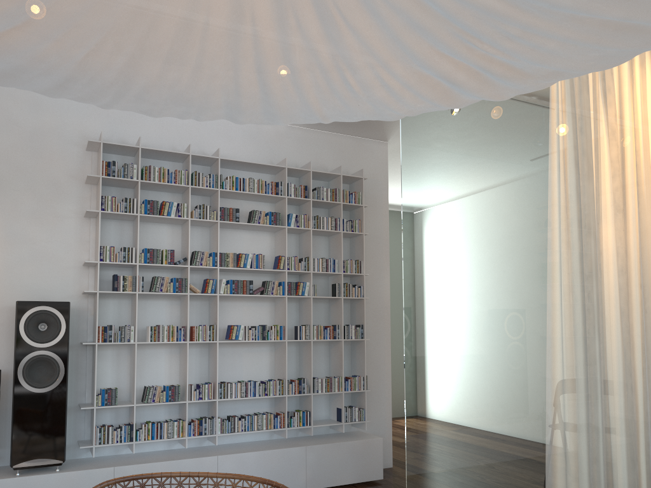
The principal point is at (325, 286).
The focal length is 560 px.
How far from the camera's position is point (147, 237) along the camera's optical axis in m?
3.94

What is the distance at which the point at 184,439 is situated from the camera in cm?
379

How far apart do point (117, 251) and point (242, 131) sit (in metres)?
1.32

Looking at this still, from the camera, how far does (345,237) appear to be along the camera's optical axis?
15.2 feet

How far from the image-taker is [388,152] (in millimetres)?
5201

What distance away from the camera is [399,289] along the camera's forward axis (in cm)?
757

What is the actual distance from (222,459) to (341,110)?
10.8 feet

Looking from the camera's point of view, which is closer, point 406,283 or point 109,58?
point 109,58

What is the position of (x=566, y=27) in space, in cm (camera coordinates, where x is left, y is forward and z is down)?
(-24, 57, -26)

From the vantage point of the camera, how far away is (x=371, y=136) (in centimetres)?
479

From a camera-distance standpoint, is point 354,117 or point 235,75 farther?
point 354,117

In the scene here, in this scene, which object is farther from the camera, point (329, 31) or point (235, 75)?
point (235, 75)

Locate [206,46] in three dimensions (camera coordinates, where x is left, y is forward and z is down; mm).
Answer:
(126, 596, -254)

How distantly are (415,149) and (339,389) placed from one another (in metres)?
2.52

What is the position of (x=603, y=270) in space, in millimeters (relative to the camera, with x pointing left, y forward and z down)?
(-704, 1423, -40)

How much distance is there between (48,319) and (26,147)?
3.86ft

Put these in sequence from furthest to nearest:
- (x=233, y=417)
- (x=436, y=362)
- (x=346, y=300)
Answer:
(x=346, y=300) > (x=233, y=417) > (x=436, y=362)

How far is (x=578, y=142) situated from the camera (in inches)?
59.1

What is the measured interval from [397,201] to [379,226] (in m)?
2.46

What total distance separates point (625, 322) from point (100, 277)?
3298 millimetres

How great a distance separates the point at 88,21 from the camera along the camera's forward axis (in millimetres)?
546

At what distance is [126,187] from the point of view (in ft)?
12.7

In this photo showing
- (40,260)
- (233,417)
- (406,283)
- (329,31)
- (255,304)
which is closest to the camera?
(329,31)
